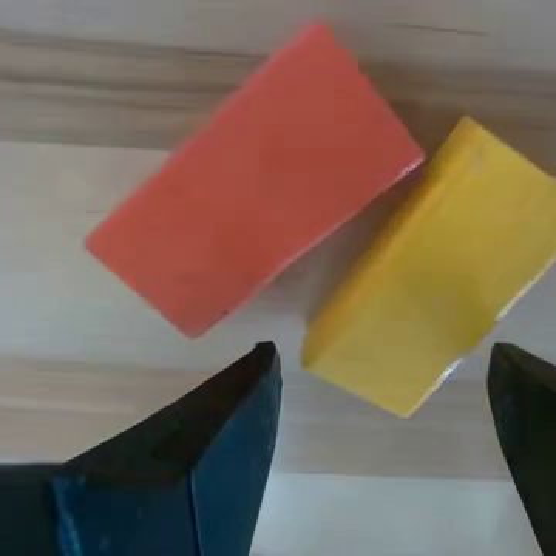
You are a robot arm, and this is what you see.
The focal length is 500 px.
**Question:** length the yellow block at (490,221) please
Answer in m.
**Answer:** 0.060

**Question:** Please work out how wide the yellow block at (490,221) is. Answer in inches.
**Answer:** 1.2

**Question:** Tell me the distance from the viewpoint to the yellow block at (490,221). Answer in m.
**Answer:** 0.094

